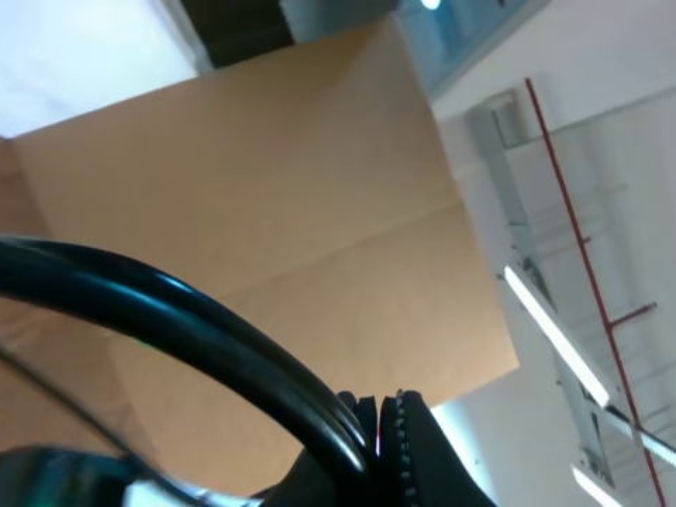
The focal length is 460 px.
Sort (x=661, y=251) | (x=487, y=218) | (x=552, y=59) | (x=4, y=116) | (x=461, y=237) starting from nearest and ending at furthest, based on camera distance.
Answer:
(x=4, y=116), (x=461, y=237), (x=552, y=59), (x=661, y=251), (x=487, y=218)

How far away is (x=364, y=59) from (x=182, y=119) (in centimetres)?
37.3

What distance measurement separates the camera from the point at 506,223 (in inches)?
140.58

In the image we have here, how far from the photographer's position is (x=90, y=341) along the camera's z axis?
87.8 cm

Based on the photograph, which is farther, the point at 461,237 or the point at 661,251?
the point at 661,251

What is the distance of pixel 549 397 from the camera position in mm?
3559

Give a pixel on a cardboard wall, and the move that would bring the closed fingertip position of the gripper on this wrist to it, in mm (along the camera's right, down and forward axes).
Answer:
(279, 211), offset (-122, -117, 838)

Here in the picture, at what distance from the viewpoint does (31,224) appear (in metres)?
0.843

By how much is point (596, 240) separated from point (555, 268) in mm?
365

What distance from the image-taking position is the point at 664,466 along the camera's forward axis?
3320mm

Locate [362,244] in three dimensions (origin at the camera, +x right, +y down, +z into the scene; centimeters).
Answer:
(5.4, -1.9, 95.5)

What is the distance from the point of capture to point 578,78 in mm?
2513

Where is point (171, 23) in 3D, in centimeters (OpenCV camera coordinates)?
(-24.0, -33.5, 68.6)

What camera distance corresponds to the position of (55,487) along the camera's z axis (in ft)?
0.749

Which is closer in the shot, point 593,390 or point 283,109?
point 283,109

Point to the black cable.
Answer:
[209,338]

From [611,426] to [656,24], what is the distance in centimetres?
291.9

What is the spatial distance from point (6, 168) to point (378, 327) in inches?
29.03

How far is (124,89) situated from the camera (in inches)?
33.43
